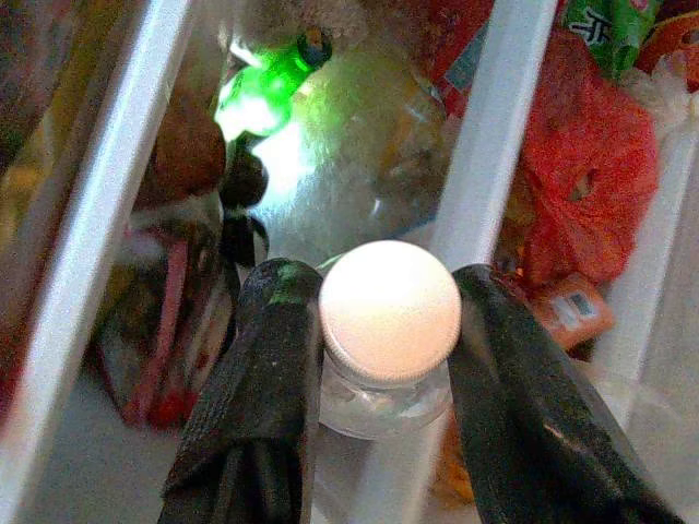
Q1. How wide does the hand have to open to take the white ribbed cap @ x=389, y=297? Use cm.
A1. 2.6 centimeters

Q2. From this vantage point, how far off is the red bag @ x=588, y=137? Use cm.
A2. 31.7 centimeters

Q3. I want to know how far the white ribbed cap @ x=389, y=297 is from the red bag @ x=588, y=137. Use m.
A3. 0.297 meters

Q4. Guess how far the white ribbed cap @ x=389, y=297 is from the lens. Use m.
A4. 0.086 meters

